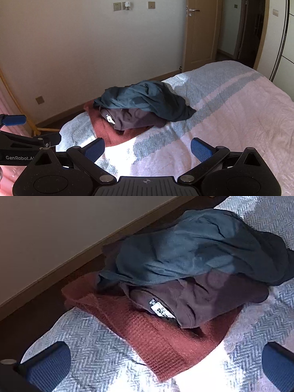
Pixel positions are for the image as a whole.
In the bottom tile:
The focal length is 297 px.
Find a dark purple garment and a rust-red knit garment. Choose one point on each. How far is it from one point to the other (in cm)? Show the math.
Dark purple garment: pixel (207, 301), depth ≈ 51.1 cm
Rust-red knit garment: pixel (160, 341), depth ≈ 47.4 cm
Difference in the image plane ≈ 10.2 cm
Depth difference = 51.1 - 47.4 = 3.7 cm
Straight-line distance = √(difference in the image plane² + depth difference²) = √(10.2² + 3.7²) = 10.9 cm
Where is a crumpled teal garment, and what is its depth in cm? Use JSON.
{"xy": [204, 254], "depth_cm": 54.2}
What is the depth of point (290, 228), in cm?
74.2
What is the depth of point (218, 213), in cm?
62.3
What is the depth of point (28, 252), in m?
1.34
